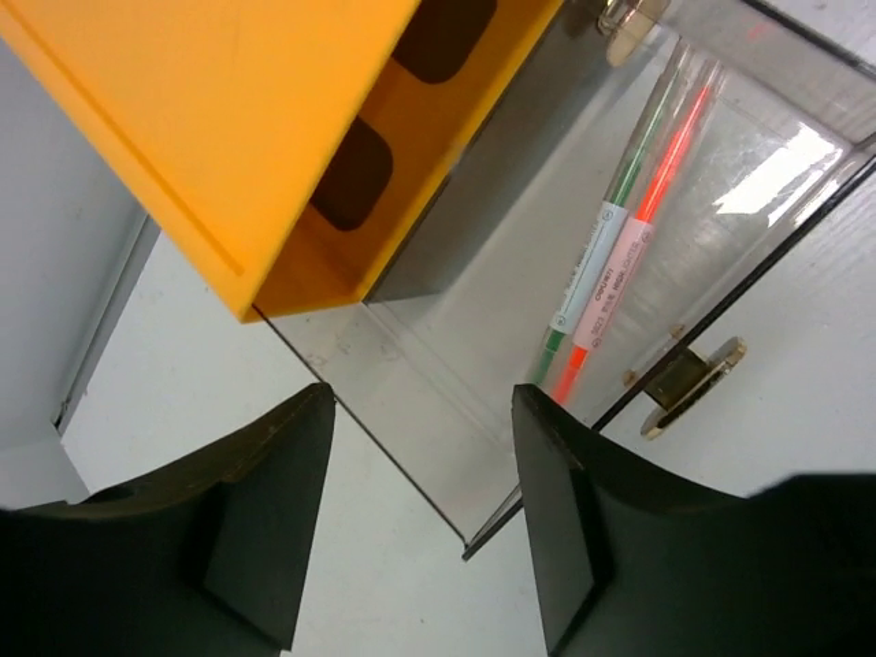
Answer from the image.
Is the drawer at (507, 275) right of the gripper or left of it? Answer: Right.
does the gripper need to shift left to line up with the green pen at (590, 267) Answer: No.
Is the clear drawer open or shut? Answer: It is open, pulled out from the orange-yellow housing.
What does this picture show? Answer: Two dark gripper fingers are in front of a clear plastic drawer that is pulled out of an orange-yellow housing and holds a green and a red pen-like item on a pale surface.
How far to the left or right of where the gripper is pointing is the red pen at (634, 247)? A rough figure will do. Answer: Right 3 in.
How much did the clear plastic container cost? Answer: I can't tell its price from the photo.
